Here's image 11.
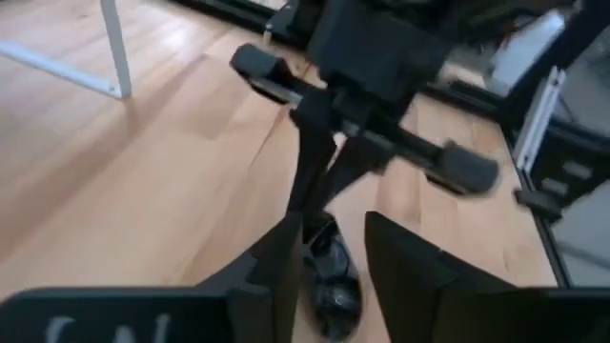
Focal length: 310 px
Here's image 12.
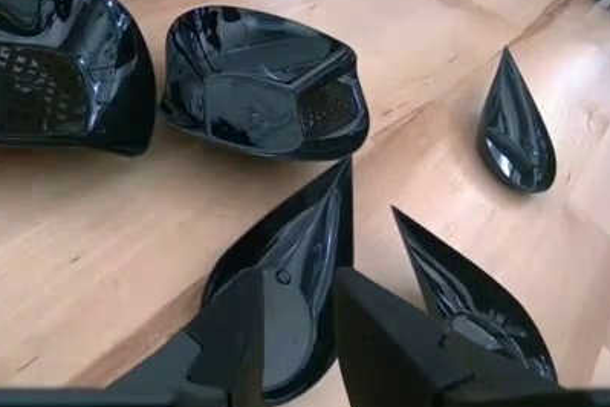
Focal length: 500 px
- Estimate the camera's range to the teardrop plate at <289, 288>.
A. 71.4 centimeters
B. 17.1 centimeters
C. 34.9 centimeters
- B
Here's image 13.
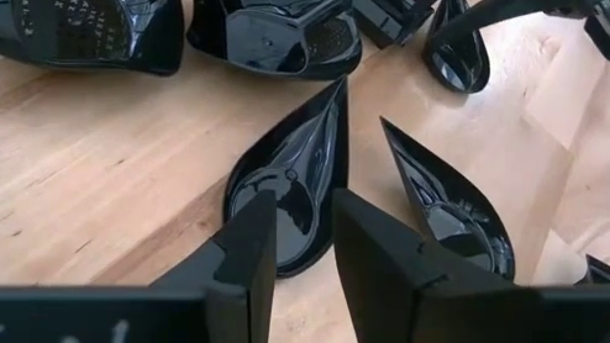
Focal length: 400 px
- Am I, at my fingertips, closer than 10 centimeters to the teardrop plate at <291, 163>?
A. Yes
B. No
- A
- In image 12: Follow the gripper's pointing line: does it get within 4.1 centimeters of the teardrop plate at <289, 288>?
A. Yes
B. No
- A
